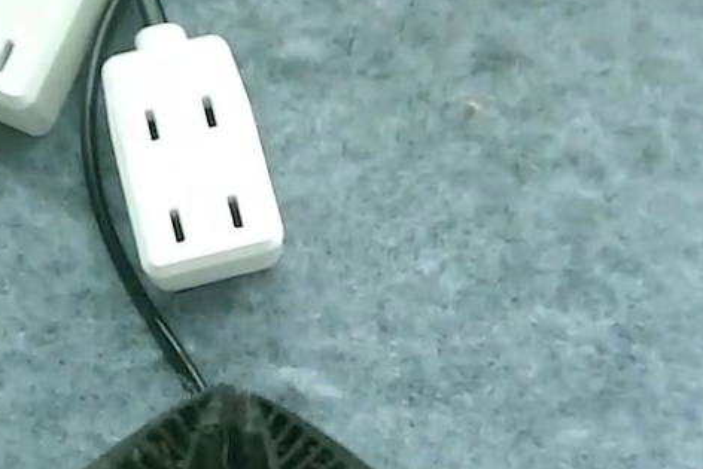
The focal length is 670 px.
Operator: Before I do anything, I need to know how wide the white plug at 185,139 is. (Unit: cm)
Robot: 3.0 cm
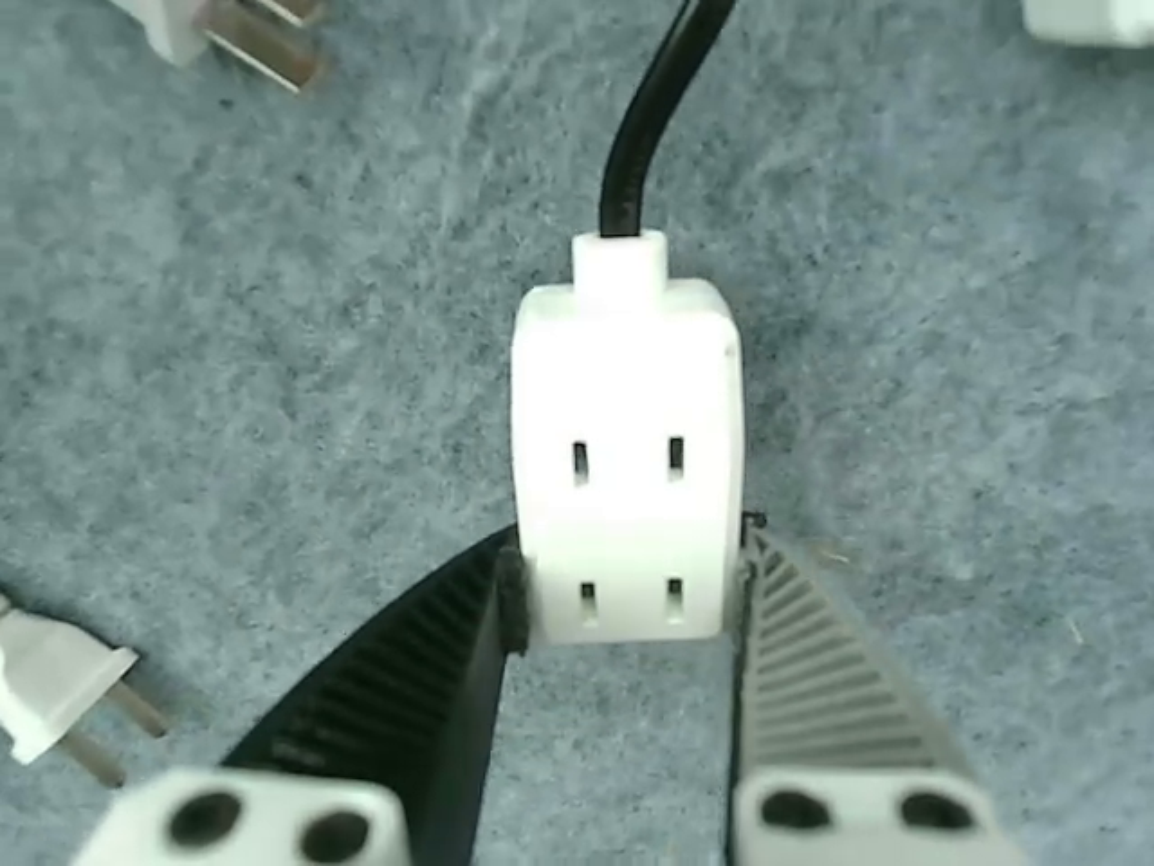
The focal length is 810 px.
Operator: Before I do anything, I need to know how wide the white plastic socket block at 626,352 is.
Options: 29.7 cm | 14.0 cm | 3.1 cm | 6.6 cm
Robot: 3.1 cm
